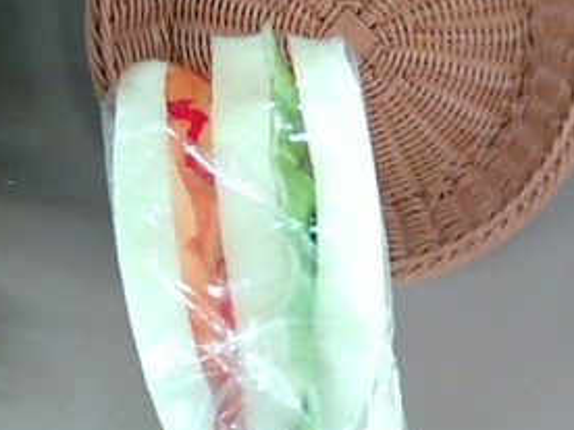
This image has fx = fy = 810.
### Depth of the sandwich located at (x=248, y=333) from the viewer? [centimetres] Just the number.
14.5

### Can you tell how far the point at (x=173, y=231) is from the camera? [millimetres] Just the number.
151

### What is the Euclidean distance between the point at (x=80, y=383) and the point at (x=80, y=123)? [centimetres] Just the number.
21.4

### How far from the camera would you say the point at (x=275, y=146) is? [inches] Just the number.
6.2

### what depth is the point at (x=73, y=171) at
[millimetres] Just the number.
567

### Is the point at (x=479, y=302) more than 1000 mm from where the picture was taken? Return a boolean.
false

